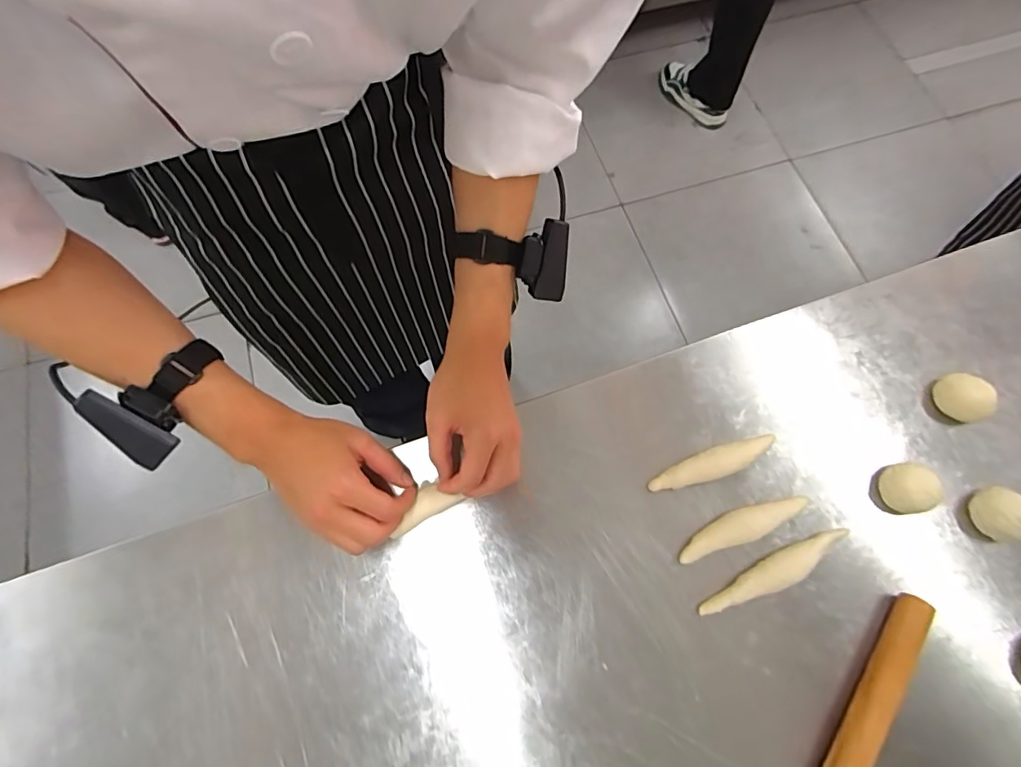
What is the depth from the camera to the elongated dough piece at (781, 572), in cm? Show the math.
Edge pixels: (700, 603), (846, 534)
Physical span across the view ≈ 14.9 cm
Span in pixels = √((846 − 700)² + (603 − 534)²) = 161 px
Focal length ≈ 490 px
Distance from the camera = focal length × physical span ÷ span in pixels = 490 × 14.9 ÷ 161 = 45.3 cm
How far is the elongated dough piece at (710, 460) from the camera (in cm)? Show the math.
Edge pixels: (646, 486), (772, 444)
Physical span across the view ≈ 13.0 cm
Span in pixels = √((772 − 646)² + (486 − 444)²) = 133 px
Distance from the camera = focal length × physical span ÷ span in pixels = 490 × 13.0 ÷ 133 = 47.9 cm
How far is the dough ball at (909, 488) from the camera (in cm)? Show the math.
Edge pixels: (876, 488), (943, 488)
Physical span across the view ≈ 6.6 cm
Span in pixels = 943 − 876 = 67 px
Distance from the camera = focal length × physical span ÷ span in pixels = 490 × 6.6 ÷ 67 = 48.3 cm
